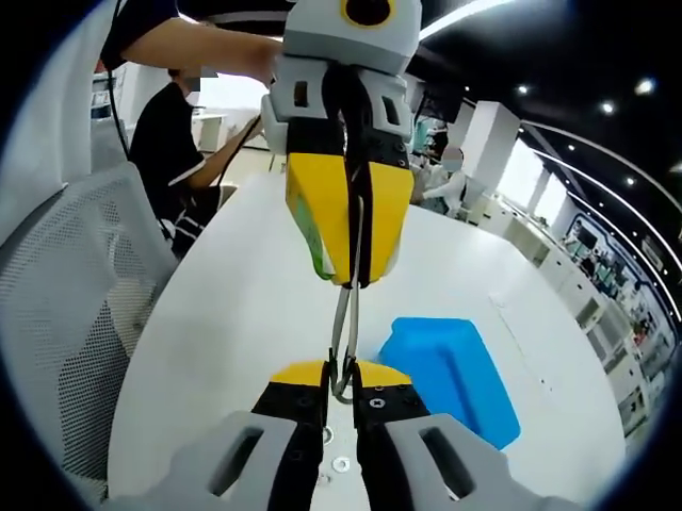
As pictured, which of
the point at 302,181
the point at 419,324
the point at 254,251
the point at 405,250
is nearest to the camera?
the point at 302,181

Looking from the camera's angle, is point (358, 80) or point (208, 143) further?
point (208, 143)

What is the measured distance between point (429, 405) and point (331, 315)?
159mm

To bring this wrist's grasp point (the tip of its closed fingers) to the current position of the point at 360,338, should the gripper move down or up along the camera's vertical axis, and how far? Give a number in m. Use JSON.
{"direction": "down", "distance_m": 0.028}

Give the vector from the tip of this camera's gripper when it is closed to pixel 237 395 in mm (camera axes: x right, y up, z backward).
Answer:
(-97, -56, -32)

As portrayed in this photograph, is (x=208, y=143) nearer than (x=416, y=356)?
No

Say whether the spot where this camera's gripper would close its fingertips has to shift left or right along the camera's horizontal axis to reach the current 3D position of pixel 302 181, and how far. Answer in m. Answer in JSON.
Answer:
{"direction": "left", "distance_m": 0.018}

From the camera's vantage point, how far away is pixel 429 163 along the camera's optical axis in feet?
6.652

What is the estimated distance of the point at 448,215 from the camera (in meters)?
2.087

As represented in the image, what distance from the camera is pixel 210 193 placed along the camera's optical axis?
0.838m

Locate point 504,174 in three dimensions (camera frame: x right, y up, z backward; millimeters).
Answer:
(3482, 1881, -3663)

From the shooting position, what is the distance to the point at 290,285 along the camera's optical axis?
29.1 cm

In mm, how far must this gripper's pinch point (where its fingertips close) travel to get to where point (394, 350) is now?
103

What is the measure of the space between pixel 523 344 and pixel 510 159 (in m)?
5.164

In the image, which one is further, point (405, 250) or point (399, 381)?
point (405, 250)

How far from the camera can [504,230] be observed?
247.9cm

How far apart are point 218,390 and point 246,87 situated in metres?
4.724

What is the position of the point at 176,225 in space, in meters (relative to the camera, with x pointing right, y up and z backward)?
(-0.589, 0.129, -0.636)

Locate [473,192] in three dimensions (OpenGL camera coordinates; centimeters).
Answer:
(149.6, 79.2, -217.9)

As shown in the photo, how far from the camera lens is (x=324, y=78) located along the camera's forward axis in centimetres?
9.2

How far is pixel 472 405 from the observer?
0.641 feet

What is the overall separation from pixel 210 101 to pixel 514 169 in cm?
644.7

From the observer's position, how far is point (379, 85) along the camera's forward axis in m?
0.100

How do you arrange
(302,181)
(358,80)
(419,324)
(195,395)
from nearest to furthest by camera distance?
(302,181), (358,80), (195,395), (419,324)

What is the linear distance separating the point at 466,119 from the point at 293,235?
16.438 ft

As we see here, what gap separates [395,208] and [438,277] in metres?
0.381

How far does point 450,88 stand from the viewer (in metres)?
1.274
